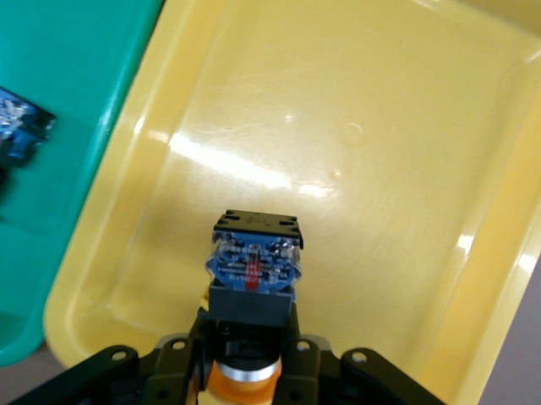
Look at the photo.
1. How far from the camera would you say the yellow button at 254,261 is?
13.6 centimeters
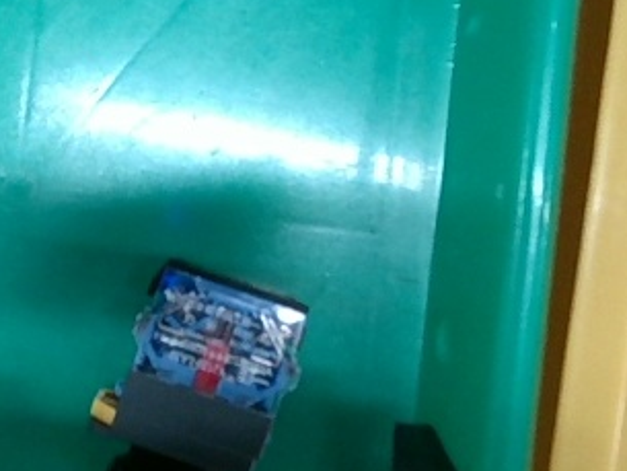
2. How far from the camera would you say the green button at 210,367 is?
17.6 centimeters
